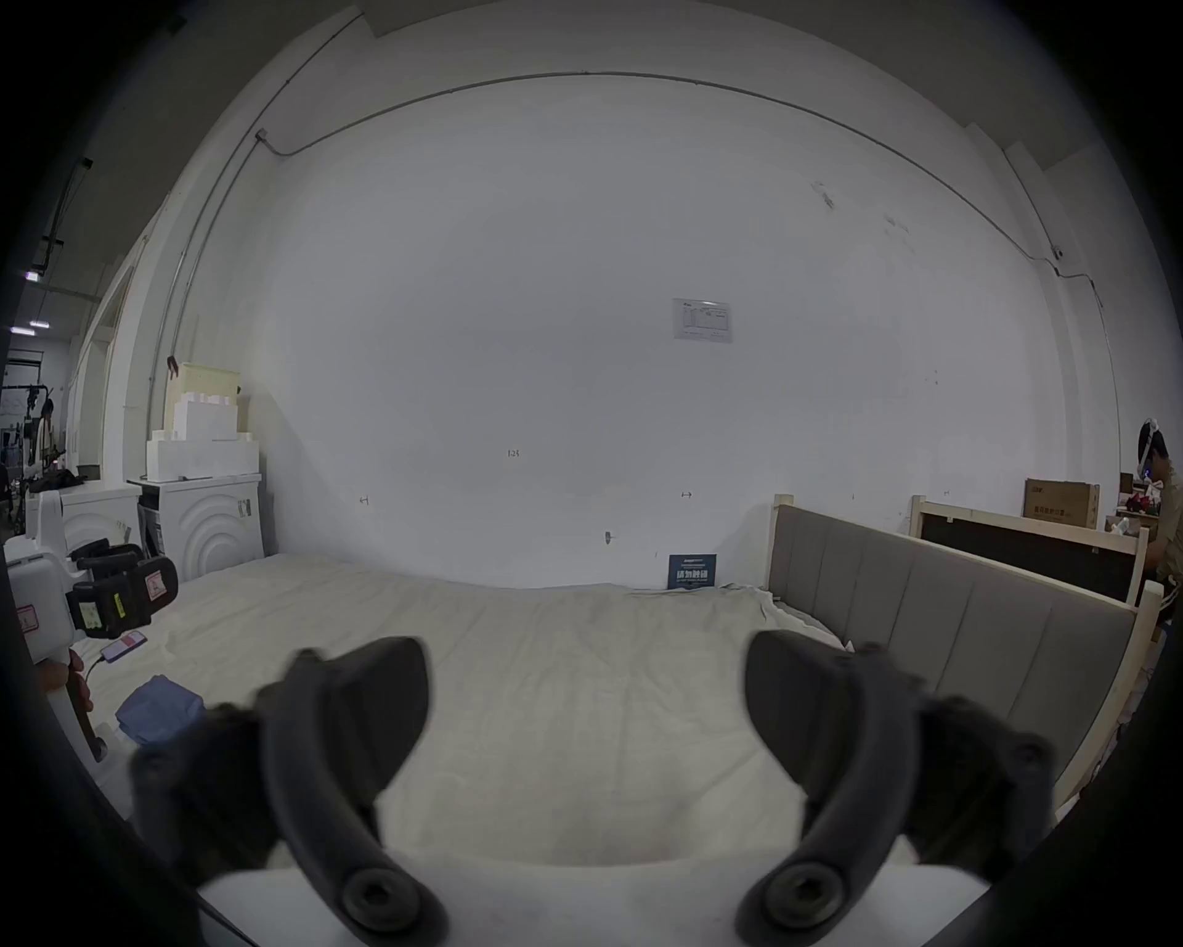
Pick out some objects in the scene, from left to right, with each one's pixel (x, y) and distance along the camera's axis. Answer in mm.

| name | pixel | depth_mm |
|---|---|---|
| dark blue sign | [685, 571] | 1194 |
| white paper notice | [697, 319] | 1157 |

